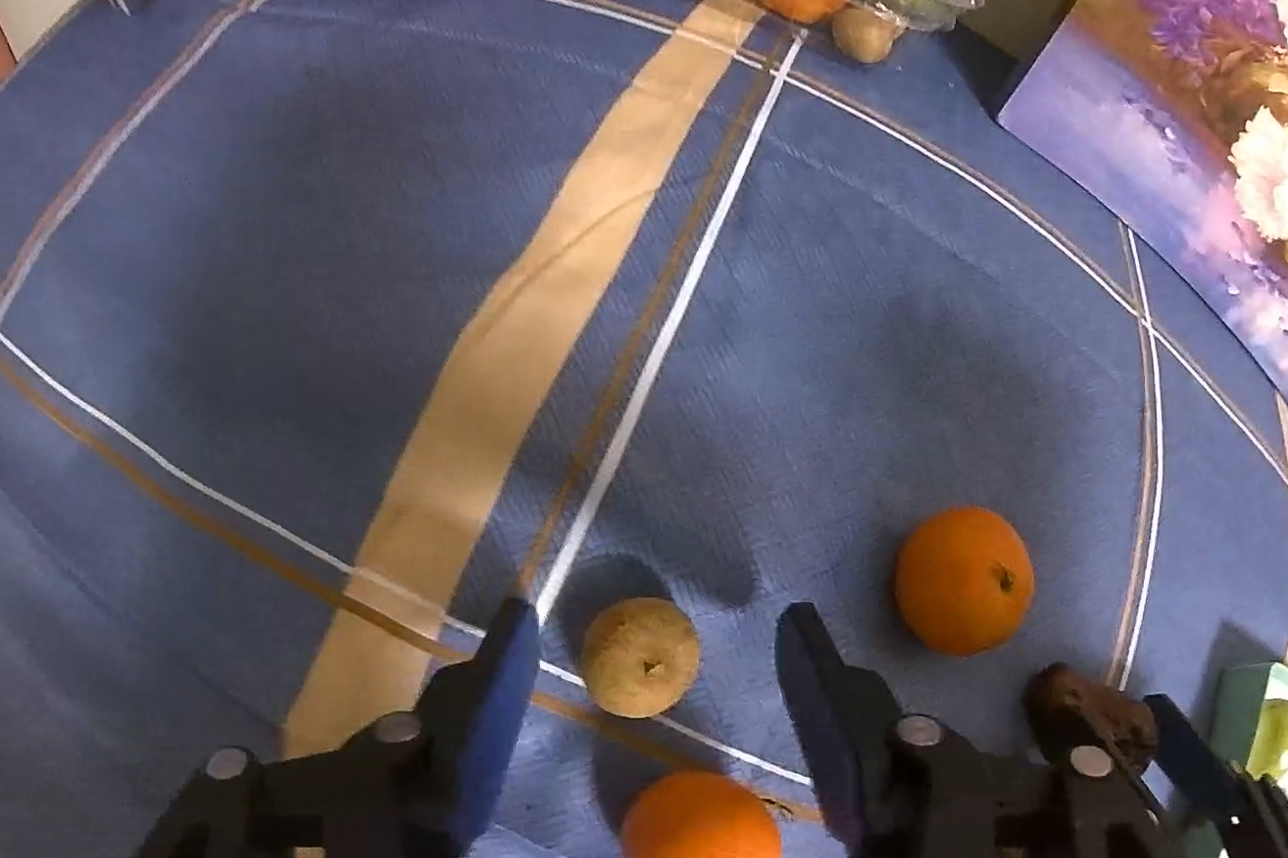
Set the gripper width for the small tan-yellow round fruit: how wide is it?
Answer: 2.5 centimeters
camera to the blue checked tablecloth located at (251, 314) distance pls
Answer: 13.7 centimeters
